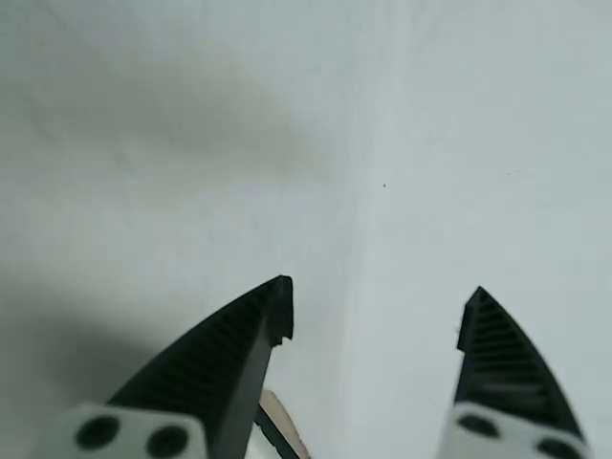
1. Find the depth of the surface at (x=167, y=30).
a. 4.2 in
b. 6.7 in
b
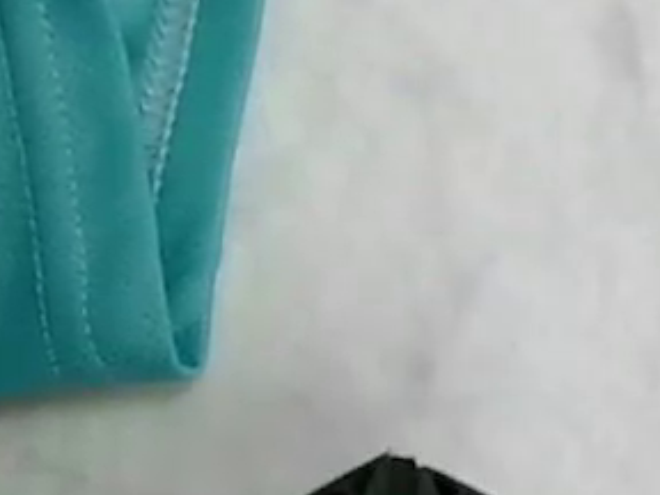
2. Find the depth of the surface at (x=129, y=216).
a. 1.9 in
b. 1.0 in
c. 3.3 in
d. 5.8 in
d
